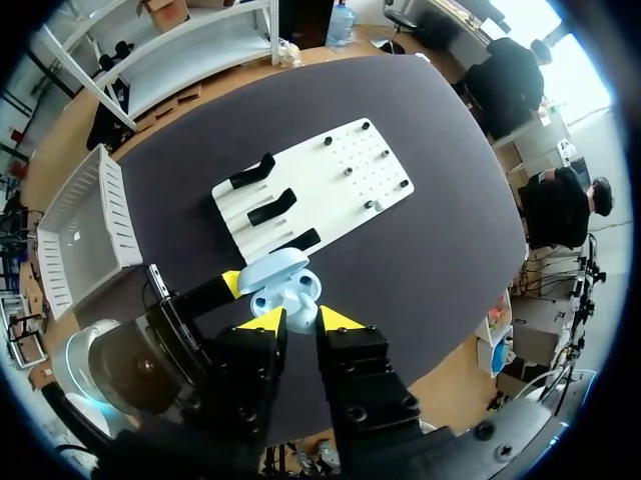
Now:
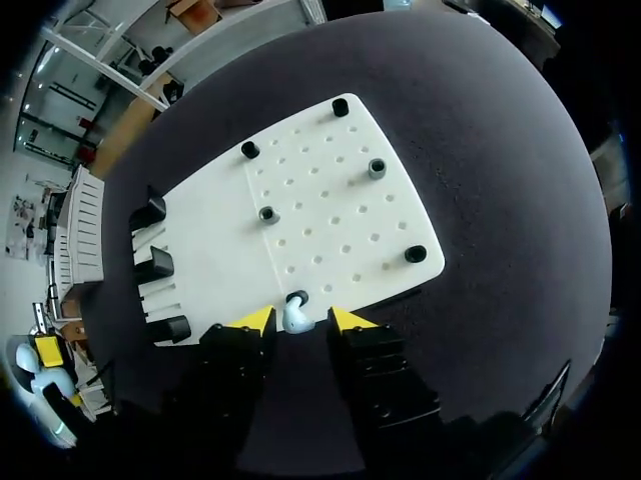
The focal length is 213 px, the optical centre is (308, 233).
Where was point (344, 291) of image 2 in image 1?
[383, 200]
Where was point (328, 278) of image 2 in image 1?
[376, 196]
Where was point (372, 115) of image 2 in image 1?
[375, 129]
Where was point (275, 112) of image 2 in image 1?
[328, 121]
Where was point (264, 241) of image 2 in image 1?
[346, 183]
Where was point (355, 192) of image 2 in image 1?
[377, 162]
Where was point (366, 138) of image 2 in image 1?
[377, 140]
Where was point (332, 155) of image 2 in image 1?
[365, 147]
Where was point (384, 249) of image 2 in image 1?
[392, 183]
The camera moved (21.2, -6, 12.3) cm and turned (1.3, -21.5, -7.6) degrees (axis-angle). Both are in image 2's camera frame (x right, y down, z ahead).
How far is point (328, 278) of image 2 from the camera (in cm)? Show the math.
Same point in image 1: (376, 196)
Lens distortion: small
Corrected for the turn = (376, 196) rotated by (-1.3, 21.5, 7.6) degrees = (487, 211)
Parallax in x = 487 - 328 = 159 px
Pixels from centre = 487 - 308 = 179 px
Depth = (focal length * move right - pixels from centre * move ahead) / parallax = (213 * 21.2 - 179 * 12.3) / 159 = (4515.6 - 2201.7) / 159 = 2313.9 / 159 = 14.6 cm
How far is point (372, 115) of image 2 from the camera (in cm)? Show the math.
Same point in image 1: (375, 129)
Lens distortion: too large to triangulate
Depth ≈ 15.0 cm
